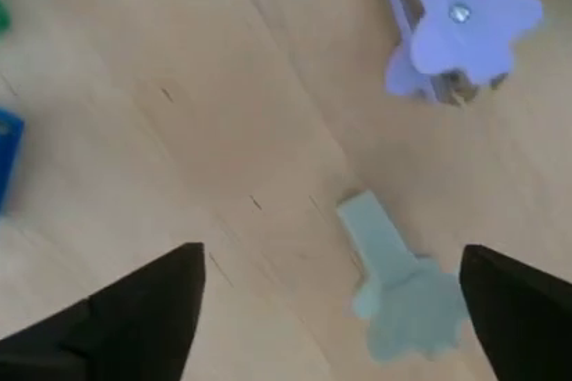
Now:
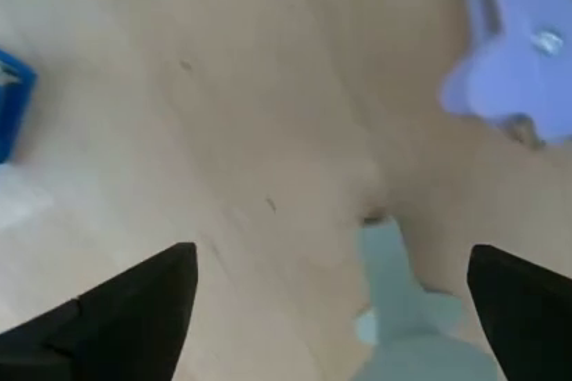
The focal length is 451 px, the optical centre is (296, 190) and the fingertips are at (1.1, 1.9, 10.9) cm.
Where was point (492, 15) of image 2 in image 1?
[413, 6]
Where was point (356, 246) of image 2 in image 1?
[340, 226]
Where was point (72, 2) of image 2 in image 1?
[56, 51]
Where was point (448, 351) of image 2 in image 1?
[439, 286]
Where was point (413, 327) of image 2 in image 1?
[410, 274]
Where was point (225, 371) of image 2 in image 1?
out of view
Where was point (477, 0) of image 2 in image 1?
[397, 0]
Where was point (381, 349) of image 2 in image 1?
[385, 303]
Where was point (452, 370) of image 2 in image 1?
[446, 301]
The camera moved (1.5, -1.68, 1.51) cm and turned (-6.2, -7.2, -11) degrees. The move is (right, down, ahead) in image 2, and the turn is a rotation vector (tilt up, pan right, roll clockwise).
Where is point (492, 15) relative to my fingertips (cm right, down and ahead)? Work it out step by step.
Match in image 1: (413, 6)
Lens distortion: small
With the camera's turn undone = (413, 6) rotated by (6.2, 7.2, 11) degrees = (525, -30)
Parallax in y = -30 - 15 = -45 px
Pixels from centre = -30 - 190 = -220 px
Depth = (focal length * move down - pixels from centre * move ahead) / parallax = (451 * (-1.68) - (-220) * 1.51) / (-45) = (-757.68 - (-332.2)) / (-45) = -425.48 / (-45) = 9.5 cm
Right of the camera = (x - centre x) * depth / focal length = (492 - 296) * 9.5 / 451 = 4.1 cm
Down from the camera = (y - centre y) * depth / focal length = (15 - 190) * 9.5 / 451 = -3.7 cm
From the fingertips = (right, down, depth) - fingertips = (4.1, -3.7, 9.5) - (1.1, 1.9, 10.9) = (3.0, -5.6, -1.4) cm
Between the fingers? no
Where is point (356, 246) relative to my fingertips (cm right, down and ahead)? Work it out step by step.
Match in image 1: (340, 226)
Lens distortion: small
With the camera's turn undone = (340, 226) rotated by (6.2, 7.2, 11) degrees = (394, 191)
Parallax in y = 191 - 246 = -55 px
Pixels from centre = 191 - 190 = 1 px
Depth = (focal length * move down - pixels from centre * move ahead) / parallax = (451 * (-1.68) - 1 * 1.51) / (-55) = (-757.68 - 1.51) / (-55) = -759.19 / (-55) = 13.8 cm
Right of the camera = (x - centre x) * depth / focal length = (356 - 296) * 13.8 / 451 = 1.8 cm
Down from the camera = (y - centre y) * depth / focal length = (246 - 190) * 13.8 / 451 = 1.7 cm
From the fingertips = (right, down, depth) - fingertips = (1.8, 1.7, 13.8) - (1.1, 1.9, 10.9) = (0.7, -0.2, 2.9) cm
Between the fingers? no
